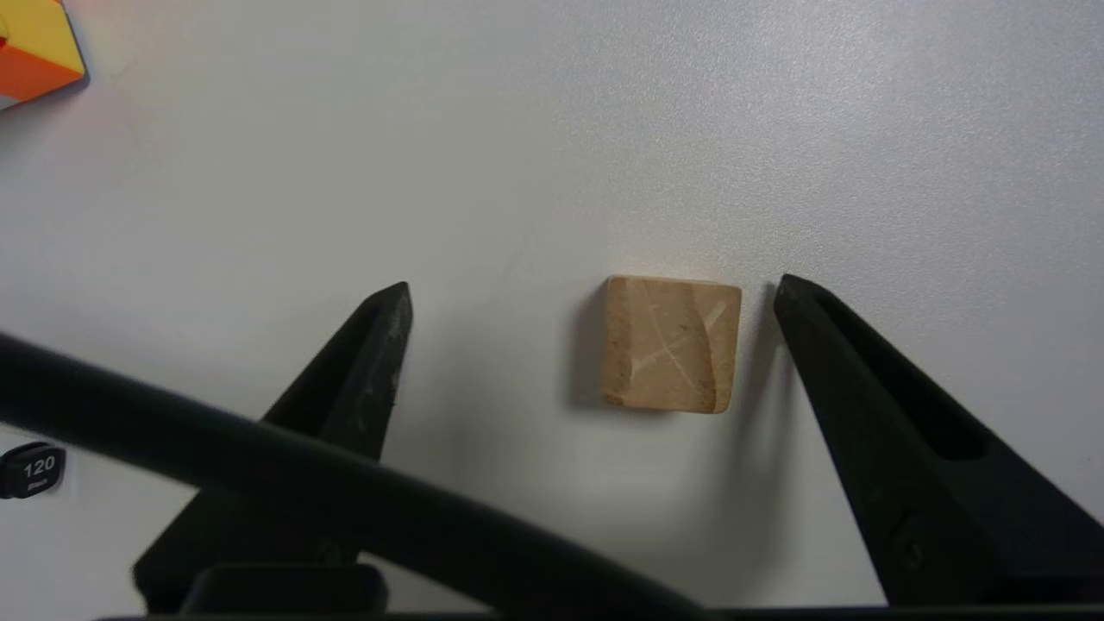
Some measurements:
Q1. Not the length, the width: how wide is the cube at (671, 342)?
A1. approx. 2.6 centimeters

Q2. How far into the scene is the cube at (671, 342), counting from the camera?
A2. approx. 10.9 centimeters

